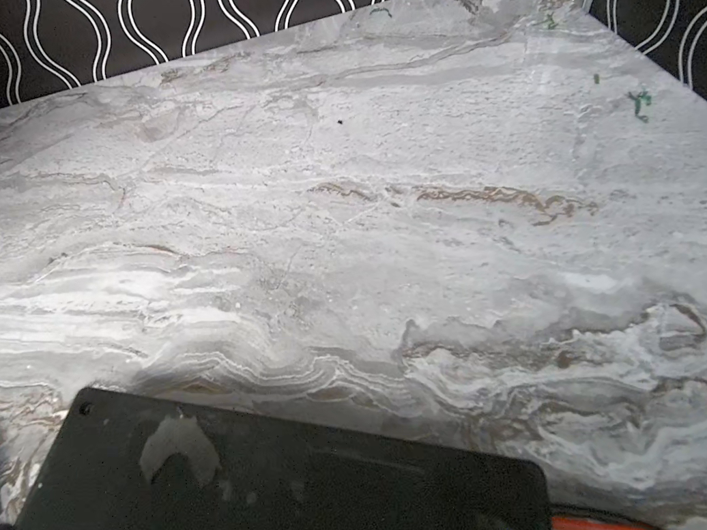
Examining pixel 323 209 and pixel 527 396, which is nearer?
pixel 527 396

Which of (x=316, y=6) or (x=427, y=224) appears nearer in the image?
(x=427, y=224)

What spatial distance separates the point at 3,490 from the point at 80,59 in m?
0.34

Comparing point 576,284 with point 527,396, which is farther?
point 576,284

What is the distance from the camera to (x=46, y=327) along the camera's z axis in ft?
0.63

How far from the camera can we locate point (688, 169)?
0.24 meters

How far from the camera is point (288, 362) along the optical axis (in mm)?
179

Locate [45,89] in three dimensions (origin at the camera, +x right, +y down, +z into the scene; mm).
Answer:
(-275, -149, 368)

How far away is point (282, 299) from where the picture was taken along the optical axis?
199 millimetres

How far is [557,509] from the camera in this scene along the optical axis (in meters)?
0.13

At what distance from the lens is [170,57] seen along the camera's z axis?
0.39m

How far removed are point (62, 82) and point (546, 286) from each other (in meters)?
0.41

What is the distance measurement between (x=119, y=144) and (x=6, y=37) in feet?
0.56

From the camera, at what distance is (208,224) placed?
0.23m

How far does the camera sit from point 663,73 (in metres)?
0.28

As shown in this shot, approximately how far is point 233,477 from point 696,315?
0.17 meters

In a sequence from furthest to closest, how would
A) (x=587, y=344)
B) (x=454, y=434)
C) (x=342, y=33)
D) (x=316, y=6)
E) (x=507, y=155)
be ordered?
1. (x=316, y=6)
2. (x=342, y=33)
3. (x=507, y=155)
4. (x=587, y=344)
5. (x=454, y=434)

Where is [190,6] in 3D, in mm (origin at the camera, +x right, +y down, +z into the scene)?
(-136, -199, 367)

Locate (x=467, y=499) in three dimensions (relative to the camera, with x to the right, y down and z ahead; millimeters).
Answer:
(28, 56, 124)

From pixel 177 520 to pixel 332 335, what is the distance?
8.9 centimetres

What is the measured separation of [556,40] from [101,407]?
1.033ft

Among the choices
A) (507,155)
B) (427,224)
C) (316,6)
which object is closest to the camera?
(427,224)

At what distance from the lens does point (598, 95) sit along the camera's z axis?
0.28 meters
